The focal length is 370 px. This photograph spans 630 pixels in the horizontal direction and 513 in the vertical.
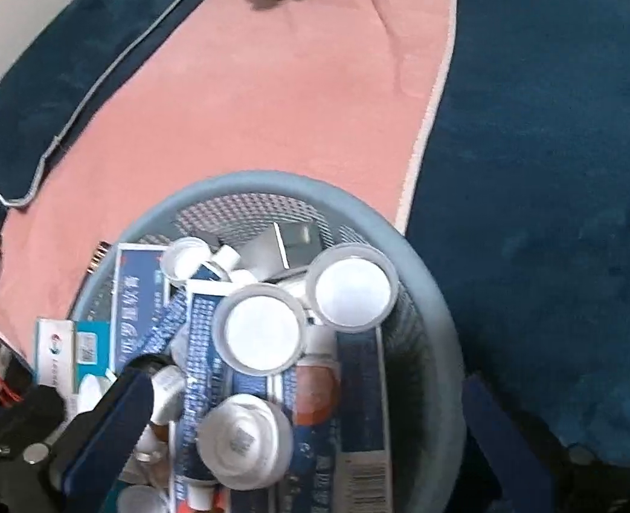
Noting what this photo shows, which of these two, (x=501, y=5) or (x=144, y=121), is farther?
(x=144, y=121)

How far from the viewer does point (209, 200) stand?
216mm

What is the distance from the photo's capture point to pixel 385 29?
332mm

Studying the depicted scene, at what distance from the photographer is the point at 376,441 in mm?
135

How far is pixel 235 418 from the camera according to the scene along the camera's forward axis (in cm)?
13.6

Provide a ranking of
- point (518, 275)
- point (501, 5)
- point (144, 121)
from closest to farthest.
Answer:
point (518, 275), point (501, 5), point (144, 121)

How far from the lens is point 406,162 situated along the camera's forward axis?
0.856 ft

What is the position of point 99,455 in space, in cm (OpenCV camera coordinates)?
(-5.1, 4.7, 6.8)

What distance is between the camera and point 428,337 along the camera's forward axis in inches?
5.53

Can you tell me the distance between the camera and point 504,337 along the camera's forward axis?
0.633 ft

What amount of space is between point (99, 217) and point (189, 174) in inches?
4.76

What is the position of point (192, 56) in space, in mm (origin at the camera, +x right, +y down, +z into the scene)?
(-165, -276, 440)

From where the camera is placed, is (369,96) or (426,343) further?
(369,96)

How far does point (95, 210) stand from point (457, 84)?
1.268 ft

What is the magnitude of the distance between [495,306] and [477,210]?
0.066m

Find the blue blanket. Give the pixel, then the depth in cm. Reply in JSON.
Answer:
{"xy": [580, 161], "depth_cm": 21.3}

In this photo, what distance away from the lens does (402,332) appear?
0.157 metres

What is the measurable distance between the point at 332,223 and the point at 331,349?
0.217 feet
